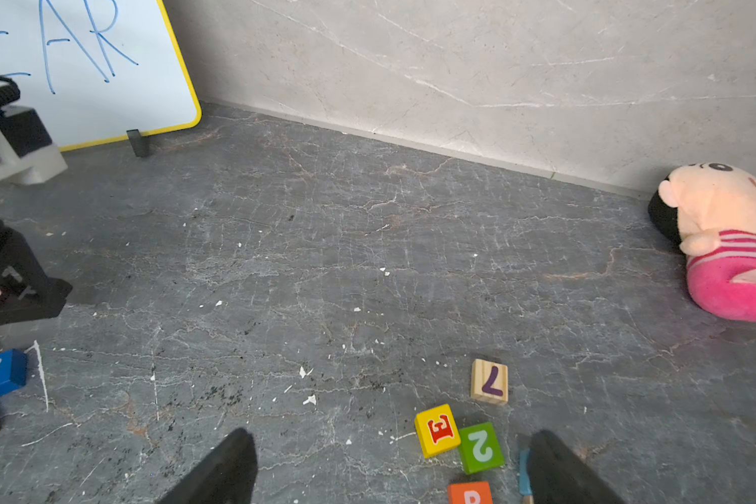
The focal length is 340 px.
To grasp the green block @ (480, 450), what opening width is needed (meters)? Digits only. 0.033
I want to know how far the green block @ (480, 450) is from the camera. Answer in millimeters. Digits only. 267
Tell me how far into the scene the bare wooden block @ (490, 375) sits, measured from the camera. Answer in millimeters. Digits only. 303
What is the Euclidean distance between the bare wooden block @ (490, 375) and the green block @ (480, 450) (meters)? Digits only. 0.059
